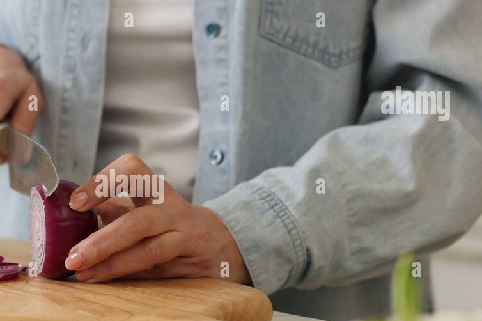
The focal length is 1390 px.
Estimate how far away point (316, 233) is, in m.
1.047
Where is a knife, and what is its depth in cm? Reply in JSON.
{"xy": [25, 160], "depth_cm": 108.0}
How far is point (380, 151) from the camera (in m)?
1.076
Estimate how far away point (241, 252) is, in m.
1.036
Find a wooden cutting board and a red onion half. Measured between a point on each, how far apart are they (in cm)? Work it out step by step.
Wooden cutting board: at (38, 310), depth ≈ 90.4 cm
Red onion half: at (55, 229), depth ≈ 99.6 cm
Offset in the image plane ≈ 5.3 cm
Depth offset = 99.6 − 90.4 = 9.2 cm
Total distance = √(offset in the image plane² + depth offset²) = √(5.3² + 9.2²) = 10.6 cm
